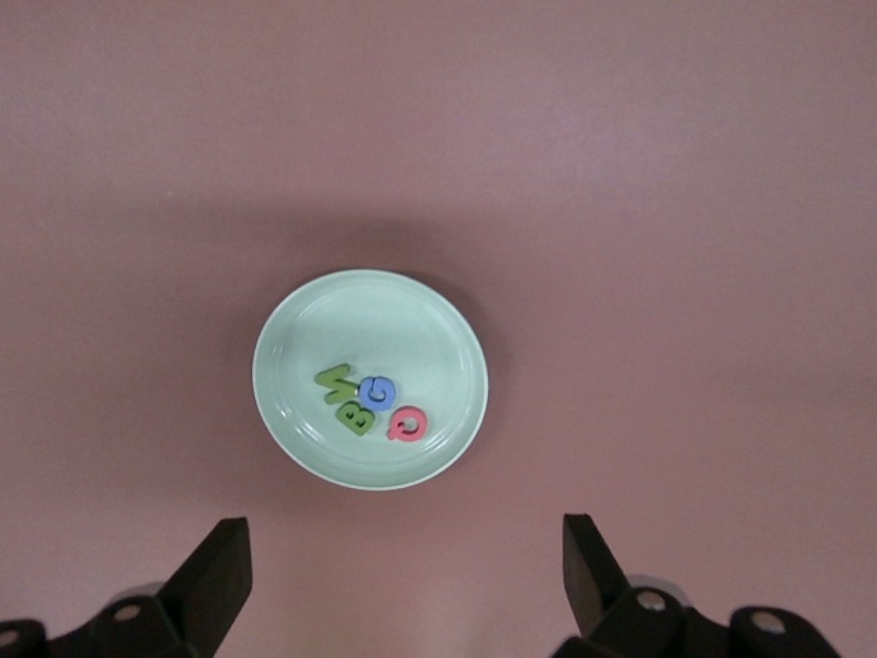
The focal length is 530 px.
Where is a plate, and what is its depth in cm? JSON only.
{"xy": [358, 329], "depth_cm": 45.4}
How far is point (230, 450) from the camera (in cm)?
49.8
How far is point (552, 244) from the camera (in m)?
0.429
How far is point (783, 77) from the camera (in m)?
0.386
